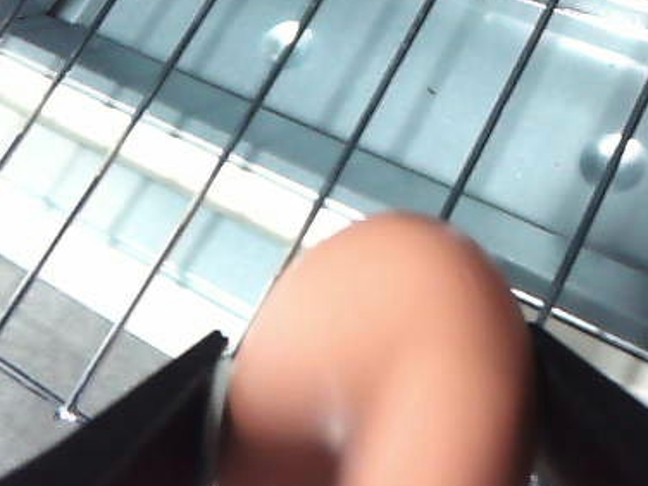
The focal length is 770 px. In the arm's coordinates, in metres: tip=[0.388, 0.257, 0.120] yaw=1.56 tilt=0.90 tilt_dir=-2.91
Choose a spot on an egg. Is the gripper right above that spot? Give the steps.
Egg: pixel (376, 417)
Where the gripper would land: (378, 351)
Gap right in the picture ≈ 0.005 m
Gap up in the picture ≈ -0.014 m
Picture right, in the arm's axes = (cos(yaw), sin(yaw)) = (cos(1.56), sin(1.56)) = (0.011, 1.000)
Picture up, in the arm's axes = (-sin(yaw), cos(yaw)) = (-1.000, 0.011)
Move = gap right · picture right + gap up · picture up = 0.005 · (0.011, 1.000) + (-0.014) · (-1.000, 0.011) = (0.014, 0.005) m
Target = tip + move = (0.388, 0.257) + (0.014, 0.005) = (0.402, 0.262) m
Distance to move = √(0.014² + 0.005²) = 0.015 m
Lined up (within 0.02 m)? 0.015 < 0.02, so yes
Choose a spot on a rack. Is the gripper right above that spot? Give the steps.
Rack: pixel (305, 24)
Where the gripper would land: (378, 351)
Gap right in the picture ≈ -0.034 m
Gap up in the picture ≈ 0.107 m
Picture right, in the arm's axes = (cos(yaw), sin(yaw)) = (cos(1.56), sin(1.56)) = (0.011, 1.000)
Picture up, in the arm's axes = (-sin(yaw), cos(yaw)) = (-1.000, 0.011)
Move = gap right · picture right + gap up · picture up = -0.034 · (0.011, 1.000) + 0.107 · (-1.000, 0.011) = (-0.107, -0.033) m
Target = tip + move = (0.388, 0.257) + (-0.107, -0.033) = (0.281, 0.224) m
Distance to move = √((-0.107)² + (-0.033)²) = 0.112 m
Lined up (within 0.02 m)? 0.112 ≥ 0.02, so no
